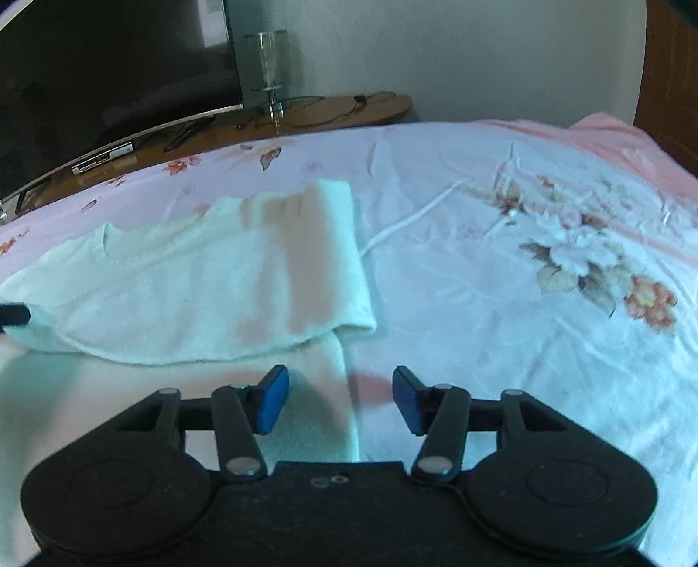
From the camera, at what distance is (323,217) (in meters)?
0.233

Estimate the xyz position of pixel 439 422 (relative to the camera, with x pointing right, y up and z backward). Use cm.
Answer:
(2.5, -3.1, -7.3)

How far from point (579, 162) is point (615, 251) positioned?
0.778ft

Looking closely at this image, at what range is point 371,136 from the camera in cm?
42.5

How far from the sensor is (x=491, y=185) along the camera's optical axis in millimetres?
311

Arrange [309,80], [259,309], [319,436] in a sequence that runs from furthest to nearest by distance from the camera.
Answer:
[309,80]
[259,309]
[319,436]

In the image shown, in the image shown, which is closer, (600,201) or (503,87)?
(600,201)

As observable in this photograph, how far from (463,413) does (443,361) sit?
0.099 m

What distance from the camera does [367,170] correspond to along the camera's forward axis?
0.346 meters

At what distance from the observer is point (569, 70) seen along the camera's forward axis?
33.38 inches

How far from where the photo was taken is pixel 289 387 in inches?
6.25

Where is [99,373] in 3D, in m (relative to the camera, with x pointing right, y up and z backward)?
(-0.162, -0.052, -0.170)

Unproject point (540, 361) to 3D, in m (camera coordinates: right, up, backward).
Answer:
(0.119, -0.039, -0.164)

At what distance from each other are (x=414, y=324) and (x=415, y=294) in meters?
0.026

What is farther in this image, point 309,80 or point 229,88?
point 309,80

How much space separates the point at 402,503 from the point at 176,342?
0.585 feet

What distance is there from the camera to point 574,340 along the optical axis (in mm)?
171

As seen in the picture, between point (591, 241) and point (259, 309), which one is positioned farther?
point (591, 241)

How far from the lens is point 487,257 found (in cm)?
23.3

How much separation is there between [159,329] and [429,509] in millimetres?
201

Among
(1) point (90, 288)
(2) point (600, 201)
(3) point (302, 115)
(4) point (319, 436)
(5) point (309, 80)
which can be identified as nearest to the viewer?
(4) point (319, 436)

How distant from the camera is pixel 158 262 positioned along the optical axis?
0.813ft

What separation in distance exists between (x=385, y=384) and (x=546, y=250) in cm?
18.7
